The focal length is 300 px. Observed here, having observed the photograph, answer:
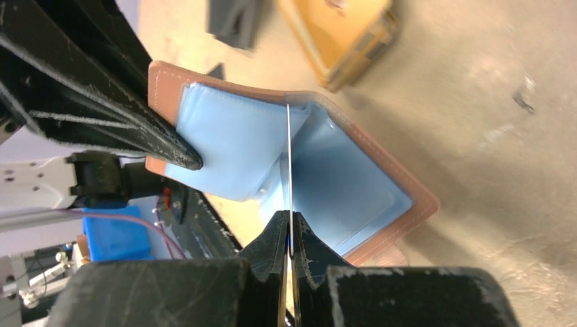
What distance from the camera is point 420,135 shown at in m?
0.18

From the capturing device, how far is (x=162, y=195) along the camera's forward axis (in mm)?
533

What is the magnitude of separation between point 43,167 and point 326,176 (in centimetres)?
43.4

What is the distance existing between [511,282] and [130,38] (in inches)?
8.69

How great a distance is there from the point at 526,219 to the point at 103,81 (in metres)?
0.20

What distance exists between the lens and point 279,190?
173 millimetres

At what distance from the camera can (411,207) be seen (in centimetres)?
14.1

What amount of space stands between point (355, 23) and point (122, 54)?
12.3 cm

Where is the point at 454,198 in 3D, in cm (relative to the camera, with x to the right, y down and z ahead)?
(9.1, 1.8, 16.7)

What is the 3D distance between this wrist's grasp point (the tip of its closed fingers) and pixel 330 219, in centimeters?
2.5

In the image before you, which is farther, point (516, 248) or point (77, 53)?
point (516, 248)

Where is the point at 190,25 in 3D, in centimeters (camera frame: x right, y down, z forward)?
(-14.5, -19.8, 40.8)

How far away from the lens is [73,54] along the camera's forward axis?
0.11 metres

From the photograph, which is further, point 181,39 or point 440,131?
point 181,39

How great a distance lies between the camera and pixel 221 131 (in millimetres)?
146

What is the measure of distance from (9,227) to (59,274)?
870 millimetres

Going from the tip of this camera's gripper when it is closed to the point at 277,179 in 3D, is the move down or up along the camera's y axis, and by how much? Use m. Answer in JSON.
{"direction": "up", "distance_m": 0.019}

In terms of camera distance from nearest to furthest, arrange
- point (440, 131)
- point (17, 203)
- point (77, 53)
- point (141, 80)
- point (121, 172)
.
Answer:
point (77, 53), point (141, 80), point (440, 131), point (17, 203), point (121, 172)

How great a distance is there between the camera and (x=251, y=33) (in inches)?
11.47

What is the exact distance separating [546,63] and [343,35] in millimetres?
100

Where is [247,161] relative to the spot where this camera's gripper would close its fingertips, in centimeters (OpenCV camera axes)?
(-2.4, -2.9, 1.5)

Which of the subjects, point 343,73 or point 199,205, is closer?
point 343,73

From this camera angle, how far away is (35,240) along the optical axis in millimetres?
765

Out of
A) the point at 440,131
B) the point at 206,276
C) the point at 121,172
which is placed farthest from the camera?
the point at 121,172

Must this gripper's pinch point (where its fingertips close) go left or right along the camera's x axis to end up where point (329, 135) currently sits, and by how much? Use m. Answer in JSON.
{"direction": "right", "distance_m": 0.020}

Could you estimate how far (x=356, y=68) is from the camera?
0.611ft

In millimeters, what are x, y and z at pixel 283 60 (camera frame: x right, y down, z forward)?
(-10, -97, 266)
